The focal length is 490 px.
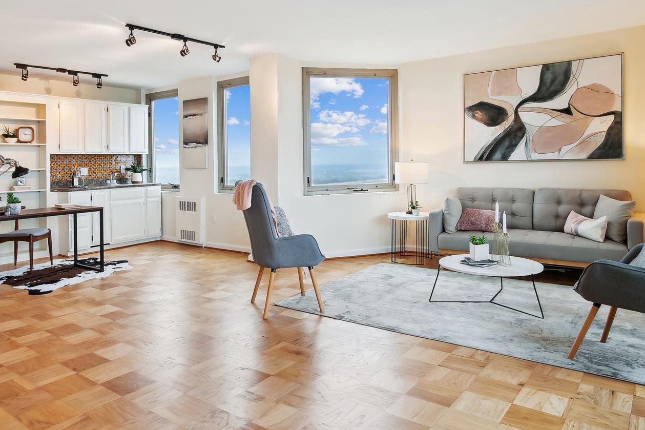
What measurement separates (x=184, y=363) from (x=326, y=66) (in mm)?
4382

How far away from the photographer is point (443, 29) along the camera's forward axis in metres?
4.91

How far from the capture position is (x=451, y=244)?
5.56m

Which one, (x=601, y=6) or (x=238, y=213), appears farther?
(x=238, y=213)

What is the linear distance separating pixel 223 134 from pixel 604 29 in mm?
4524

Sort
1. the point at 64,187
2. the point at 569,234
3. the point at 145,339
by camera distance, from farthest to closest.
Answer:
the point at 64,187 > the point at 569,234 > the point at 145,339

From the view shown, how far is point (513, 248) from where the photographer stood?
5.22m

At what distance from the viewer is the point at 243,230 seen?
665cm

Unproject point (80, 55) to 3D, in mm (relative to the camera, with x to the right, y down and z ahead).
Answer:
(-2768, -1817, 5154)

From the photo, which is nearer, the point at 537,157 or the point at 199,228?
the point at 537,157

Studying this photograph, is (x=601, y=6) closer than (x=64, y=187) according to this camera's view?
Yes

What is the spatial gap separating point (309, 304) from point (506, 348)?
1536 mm

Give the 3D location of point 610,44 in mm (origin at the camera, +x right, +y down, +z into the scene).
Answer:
(2888, -1762, 5376)

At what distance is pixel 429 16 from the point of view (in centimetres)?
442

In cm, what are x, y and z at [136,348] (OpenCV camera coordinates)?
(-124, 88, 322)

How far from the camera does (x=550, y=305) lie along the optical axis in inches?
177

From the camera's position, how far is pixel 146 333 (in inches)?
138

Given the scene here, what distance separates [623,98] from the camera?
5384 millimetres

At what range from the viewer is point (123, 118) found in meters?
7.11

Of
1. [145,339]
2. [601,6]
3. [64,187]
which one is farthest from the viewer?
[64,187]

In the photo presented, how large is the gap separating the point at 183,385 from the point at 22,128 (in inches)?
195

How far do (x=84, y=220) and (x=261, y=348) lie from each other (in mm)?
4137

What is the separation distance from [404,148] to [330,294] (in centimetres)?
275
